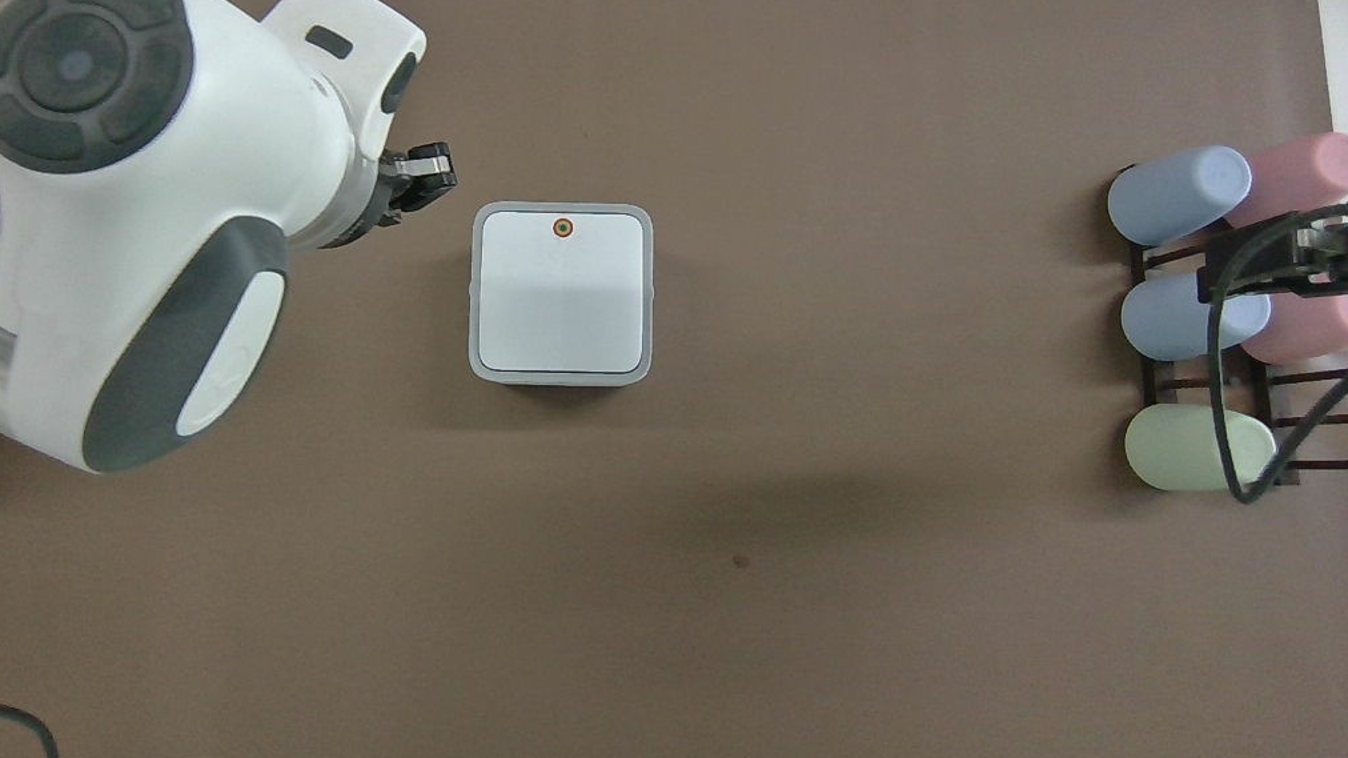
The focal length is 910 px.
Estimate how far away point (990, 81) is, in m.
0.916
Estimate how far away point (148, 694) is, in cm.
81.7
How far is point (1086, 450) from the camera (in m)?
0.861
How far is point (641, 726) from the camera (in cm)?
82.7
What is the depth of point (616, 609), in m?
0.846
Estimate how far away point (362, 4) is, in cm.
43.1
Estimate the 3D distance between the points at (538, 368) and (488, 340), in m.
0.048
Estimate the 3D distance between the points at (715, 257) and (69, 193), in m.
0.676
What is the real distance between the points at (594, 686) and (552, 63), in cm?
60.0
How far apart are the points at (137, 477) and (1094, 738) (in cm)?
90.9
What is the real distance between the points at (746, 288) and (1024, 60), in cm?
37.2
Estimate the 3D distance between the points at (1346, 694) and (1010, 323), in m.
0.449
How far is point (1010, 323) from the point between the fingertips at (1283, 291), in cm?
35.6
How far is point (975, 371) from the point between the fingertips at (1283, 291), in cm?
35.7
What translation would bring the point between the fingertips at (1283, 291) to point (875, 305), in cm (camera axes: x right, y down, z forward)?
-12.3, 0.9, 35.6
